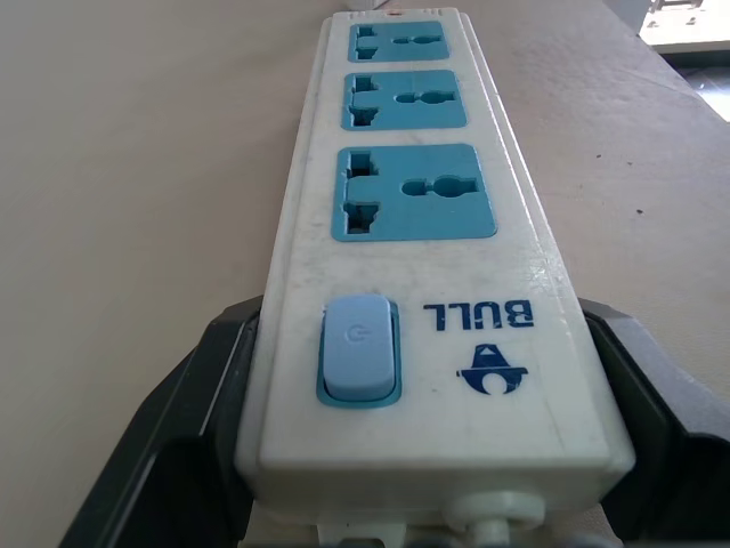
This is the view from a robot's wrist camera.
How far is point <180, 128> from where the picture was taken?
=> 18.7 cm
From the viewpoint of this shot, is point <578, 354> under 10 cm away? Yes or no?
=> yes
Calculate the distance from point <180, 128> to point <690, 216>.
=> 18.8 cm
